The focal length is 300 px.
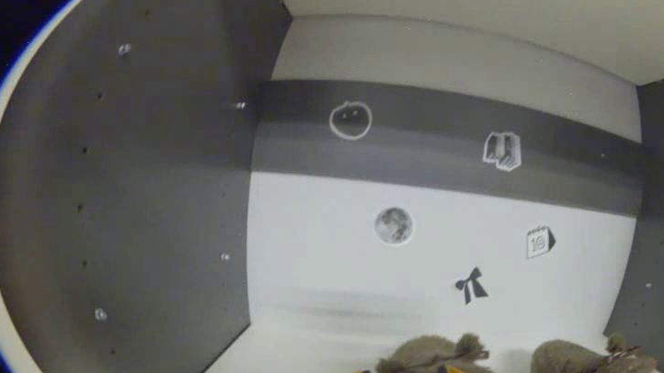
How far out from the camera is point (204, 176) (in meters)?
0.237

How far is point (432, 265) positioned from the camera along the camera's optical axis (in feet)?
0.962

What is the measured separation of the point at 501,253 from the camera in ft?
0.917

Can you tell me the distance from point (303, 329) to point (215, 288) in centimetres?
12.8

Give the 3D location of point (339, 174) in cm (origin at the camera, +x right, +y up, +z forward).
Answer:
(0.8, 1.4, 29.7)

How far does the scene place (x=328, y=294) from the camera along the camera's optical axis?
311 mm

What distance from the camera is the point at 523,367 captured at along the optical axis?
0.221 meters

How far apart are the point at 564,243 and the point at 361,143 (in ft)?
0.901

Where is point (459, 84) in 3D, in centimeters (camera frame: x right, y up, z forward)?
(12.8, 12.8, 27.7)

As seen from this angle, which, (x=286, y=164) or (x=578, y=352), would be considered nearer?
(x=578, y=352)

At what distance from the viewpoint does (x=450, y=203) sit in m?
0.287

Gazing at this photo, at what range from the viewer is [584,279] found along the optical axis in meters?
0.260

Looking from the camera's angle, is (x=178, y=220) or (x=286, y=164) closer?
(x=178, y=220)

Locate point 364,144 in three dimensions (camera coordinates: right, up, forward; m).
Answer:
(0.032, 0.048, 0.293)

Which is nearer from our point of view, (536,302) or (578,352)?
(578,352)

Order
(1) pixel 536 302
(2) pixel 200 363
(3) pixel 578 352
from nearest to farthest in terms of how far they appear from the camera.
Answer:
(3) pixel 578 352 < (2) pixel 200 363 < (1) pixel 536 302

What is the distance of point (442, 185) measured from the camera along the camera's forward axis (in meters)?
0.284

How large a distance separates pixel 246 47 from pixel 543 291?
0.459 metres

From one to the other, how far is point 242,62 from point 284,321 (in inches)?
12.72

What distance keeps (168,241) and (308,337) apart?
21.3 centimetres

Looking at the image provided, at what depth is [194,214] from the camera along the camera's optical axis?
0.742 ft

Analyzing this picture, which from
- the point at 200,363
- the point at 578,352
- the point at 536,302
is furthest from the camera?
the point at 536,302

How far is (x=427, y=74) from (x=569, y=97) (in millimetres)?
181
